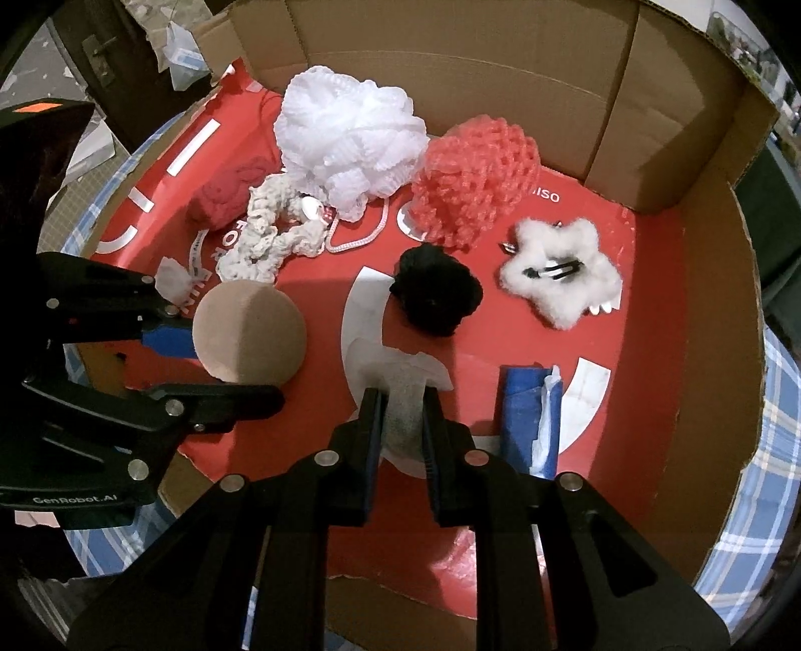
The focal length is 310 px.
Test: the black scrunchie at <435, 288> width greater than 0.05 m?
[A] No
[B] Yes
[A] No
How far is the cardboard box at <635, 145> away from the black scrunchie at <435, 288>?
[A] 0.07 m
[B] 0.15 m
[C] 0.01 m
[D] 0.03 m
[B] 0.15 m
